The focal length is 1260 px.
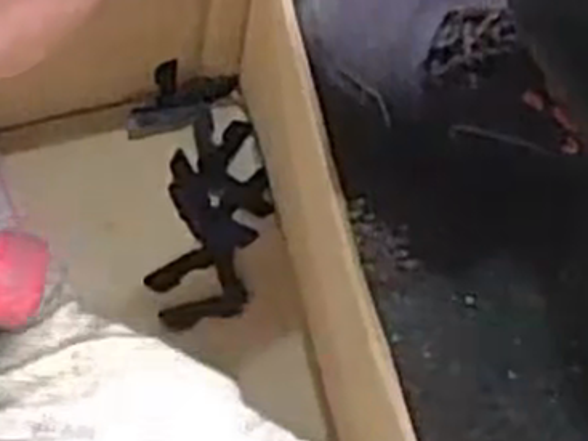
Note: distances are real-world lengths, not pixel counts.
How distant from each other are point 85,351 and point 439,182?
44.7 centimetres

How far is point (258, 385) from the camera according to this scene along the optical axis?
671mm

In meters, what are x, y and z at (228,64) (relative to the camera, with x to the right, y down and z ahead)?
(-0.037, -0.088, 0.714)

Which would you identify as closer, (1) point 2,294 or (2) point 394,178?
(1) point 2,294

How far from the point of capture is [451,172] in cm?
73.9

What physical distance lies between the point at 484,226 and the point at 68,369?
458mm

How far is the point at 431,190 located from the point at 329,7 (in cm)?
12.5

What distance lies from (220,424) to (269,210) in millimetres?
396

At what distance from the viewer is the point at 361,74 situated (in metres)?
0.68

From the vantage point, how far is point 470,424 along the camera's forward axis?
0.70 meters

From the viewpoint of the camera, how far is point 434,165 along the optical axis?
73.7 centimetres

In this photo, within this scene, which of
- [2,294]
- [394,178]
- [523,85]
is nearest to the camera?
[2,294]

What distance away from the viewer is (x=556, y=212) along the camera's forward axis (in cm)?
74.6

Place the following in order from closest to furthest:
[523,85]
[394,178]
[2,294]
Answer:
[2,294] → [523,85] → [394,178]

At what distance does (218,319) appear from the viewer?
26.78 inches

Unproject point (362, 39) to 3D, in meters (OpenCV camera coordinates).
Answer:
(0.036, -0.097, 0.684)

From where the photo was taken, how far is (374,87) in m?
0.67

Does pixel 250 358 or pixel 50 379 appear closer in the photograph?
pixel 50 379

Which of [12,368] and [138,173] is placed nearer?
[12,368]

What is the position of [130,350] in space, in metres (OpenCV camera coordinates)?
(-0.041, 0.033, 0.316)

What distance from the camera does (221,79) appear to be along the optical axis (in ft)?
2.34

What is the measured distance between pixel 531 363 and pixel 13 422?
1.509 ft
